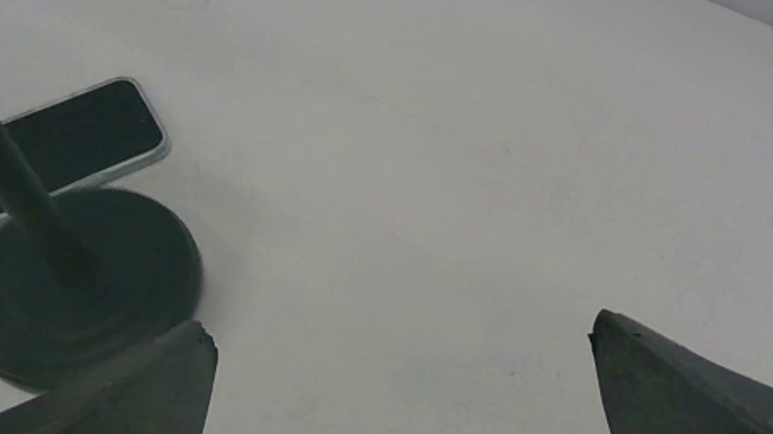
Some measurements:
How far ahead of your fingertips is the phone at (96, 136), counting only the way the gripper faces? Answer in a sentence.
The phone at (96, 136) lies ahead of the gripper tips, along the gripper axis, by 25.4 centimetres.

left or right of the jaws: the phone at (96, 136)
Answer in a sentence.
The phone at (96, 136) lies to the gripper's left.

